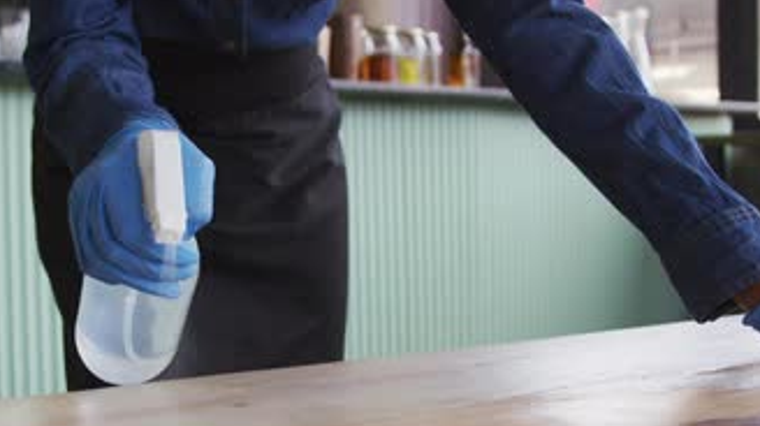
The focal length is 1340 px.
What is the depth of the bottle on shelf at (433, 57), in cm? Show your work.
Endpoints: (431, 29), (437, 86)
Physical span ≈ 14.8 cm
Span in pixels = √((437 - 431)² + (86 - 29)²) = 57 px
Depth = focal length × physical span / span in pixels = 1340 × 14.8 / 57 = 347.9 cm
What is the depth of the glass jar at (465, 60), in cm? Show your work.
Endpoints: (463, 33), (460, 87)
Physical span ≈ 14.9 cm
Span in pixels = √((463 - 460)² + (87 - 33)²) = 54 px
Depth = focal length × physical span / span in pixels = 1340 × 14.9 / 54 = 369.7 cm
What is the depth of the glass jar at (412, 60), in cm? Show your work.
Endpoints: (411, 27), (412, 85)
Physical span ≈ 14.5 cm
Span in pixels = √((412 - 411)² + (85 - 27)²) = 58 px
Depth = focal length × physical span / span in pixels = 1340 × 14.5 / 58 = 335.0 cm
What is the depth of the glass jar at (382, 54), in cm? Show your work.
Endpoints: (377, 26), (381, 82)
Physical span ≈ 13.9 cm
Span in pixels = √((381 - 377)² + (82 - 26)²) = 56 px
Depth = focal length × physical span / span in pixels = 1340 × 13.9 / 56 = 332.6 cm
